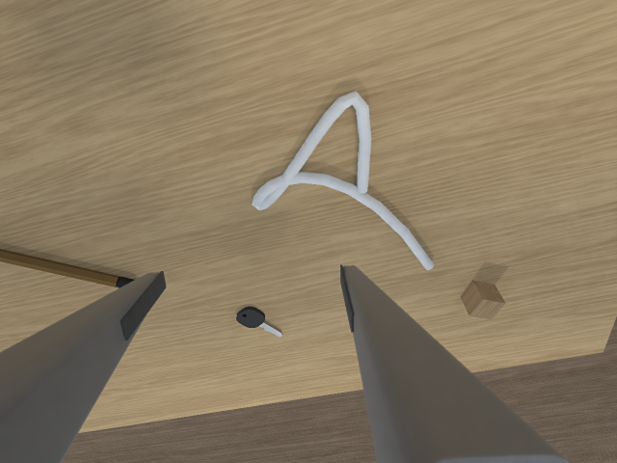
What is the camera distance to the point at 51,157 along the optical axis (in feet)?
0.674

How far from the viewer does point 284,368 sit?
341 mm

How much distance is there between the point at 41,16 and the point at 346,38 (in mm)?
142

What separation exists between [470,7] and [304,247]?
0.163 m

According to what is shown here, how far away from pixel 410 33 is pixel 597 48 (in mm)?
94

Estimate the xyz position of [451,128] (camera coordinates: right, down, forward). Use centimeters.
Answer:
(8.0, -5.8, 19.7)

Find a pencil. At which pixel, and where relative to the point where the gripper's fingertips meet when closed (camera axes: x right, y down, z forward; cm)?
[63, 269], offset (-15.1, 0.8, 10.0)

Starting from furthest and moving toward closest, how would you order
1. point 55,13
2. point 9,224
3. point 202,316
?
point 202,316 > point 9,224 > point 55,13

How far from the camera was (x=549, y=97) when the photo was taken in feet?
0.612

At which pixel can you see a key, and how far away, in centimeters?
(255, 320), 29.1 centimeters

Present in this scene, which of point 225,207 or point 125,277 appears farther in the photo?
point 125,277

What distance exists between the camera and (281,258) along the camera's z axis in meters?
0.254

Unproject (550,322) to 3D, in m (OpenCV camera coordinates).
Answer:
(0.208, 0.078, 0.301)

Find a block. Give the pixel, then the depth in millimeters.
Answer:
(482, 300), 255 millimeters

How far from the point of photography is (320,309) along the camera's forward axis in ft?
0.946

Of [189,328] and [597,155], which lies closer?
[597,155]

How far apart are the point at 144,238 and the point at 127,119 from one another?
0.085 meters

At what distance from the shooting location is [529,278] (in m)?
0.268

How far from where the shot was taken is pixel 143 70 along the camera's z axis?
0.581 feet

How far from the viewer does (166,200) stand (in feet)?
0.734
